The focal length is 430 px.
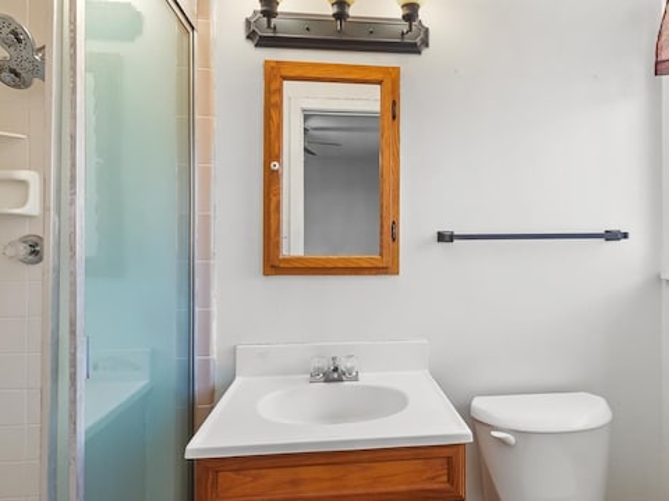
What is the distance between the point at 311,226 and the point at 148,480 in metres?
0.82

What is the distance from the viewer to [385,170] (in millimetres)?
1394

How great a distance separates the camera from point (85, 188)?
834 mm

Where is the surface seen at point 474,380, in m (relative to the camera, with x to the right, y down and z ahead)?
(0.48, 0.44, 1.43)

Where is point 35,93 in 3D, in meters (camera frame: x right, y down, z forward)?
(-0.91, -0.48, 1.43)

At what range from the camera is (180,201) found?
1353 millimetres

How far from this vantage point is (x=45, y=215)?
0.77 meters

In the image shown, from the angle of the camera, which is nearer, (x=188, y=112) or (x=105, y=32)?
(x=105, y=32)

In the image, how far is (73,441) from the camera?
0.80 m

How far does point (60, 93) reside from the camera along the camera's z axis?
0.77 metres

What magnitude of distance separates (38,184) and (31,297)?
0.35m

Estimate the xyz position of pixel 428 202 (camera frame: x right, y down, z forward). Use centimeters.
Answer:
(32, -16, 142)

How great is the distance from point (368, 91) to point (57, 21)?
0.86 meters

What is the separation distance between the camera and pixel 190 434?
4.67 ft

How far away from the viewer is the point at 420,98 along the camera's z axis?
1.42 meters

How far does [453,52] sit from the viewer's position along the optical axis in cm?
143

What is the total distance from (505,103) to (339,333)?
957mm

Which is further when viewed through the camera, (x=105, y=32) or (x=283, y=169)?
(x=283, y=169)

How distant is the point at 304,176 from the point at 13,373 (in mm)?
1075

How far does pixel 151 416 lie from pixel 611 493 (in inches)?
60.8
